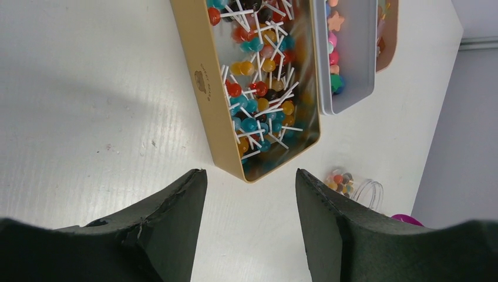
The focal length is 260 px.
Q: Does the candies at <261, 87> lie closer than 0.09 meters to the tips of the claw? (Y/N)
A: N
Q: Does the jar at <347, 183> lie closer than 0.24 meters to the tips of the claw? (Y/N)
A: N
